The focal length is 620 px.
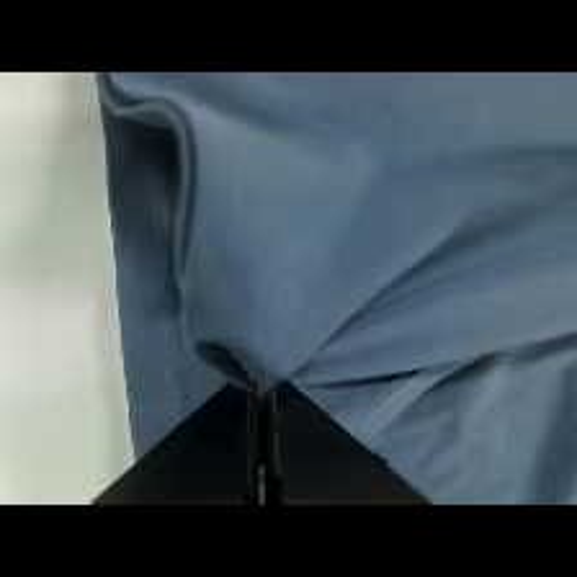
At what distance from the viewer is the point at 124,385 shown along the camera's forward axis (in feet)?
0.71

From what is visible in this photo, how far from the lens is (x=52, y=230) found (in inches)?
7.57

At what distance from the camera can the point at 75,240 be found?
0.20 meters

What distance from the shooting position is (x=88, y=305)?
7.99 inches

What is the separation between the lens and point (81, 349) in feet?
0.67

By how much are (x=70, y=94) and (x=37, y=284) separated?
5.9 centimetres

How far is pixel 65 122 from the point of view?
18.7 centimetres

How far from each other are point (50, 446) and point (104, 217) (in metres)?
0.08

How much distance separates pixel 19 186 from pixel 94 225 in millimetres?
25

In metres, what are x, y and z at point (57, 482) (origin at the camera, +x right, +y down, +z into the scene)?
(-0.073, 0.064, 0.213)

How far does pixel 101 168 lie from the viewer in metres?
0.20

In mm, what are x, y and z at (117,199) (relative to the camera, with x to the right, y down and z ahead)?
(-48, -31, 195)

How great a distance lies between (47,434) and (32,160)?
0.09 m

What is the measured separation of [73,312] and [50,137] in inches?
2.18

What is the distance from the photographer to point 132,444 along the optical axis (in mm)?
222

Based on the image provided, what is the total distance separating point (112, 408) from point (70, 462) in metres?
0.02

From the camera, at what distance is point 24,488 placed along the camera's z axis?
208 mm

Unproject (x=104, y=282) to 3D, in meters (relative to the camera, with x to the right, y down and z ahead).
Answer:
(-0.054, -0.005, 0.204)
